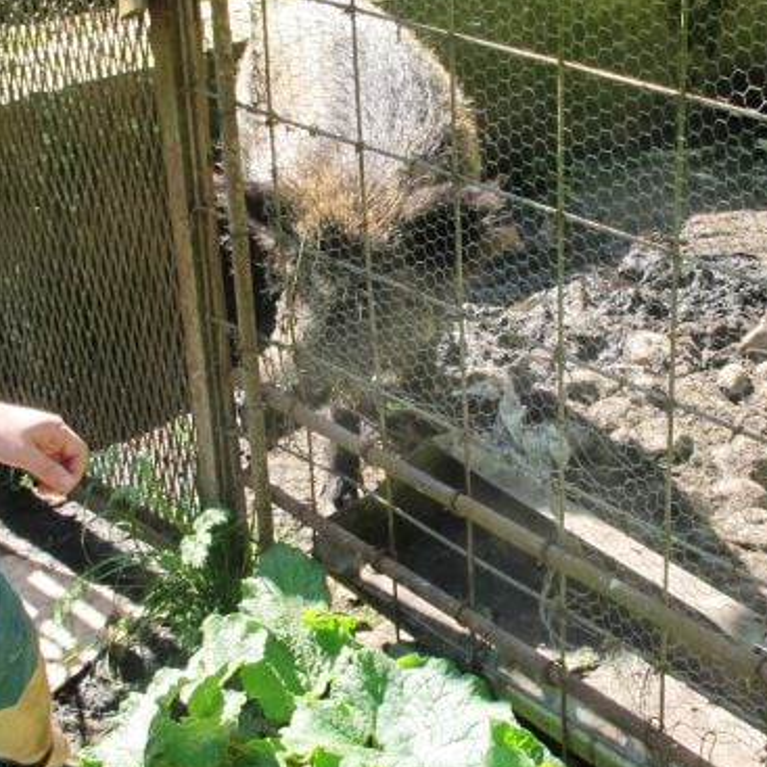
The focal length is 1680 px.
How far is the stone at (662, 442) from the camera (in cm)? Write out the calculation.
Edges: (630, 439), (693, 439)
True size ≈ 15.5 cm
Size in the image = 693 - 630 = 63 px
Distance from the camera = focal length · true size / size in the image = 1680 · 15.5 / 63 = 413.3 cm
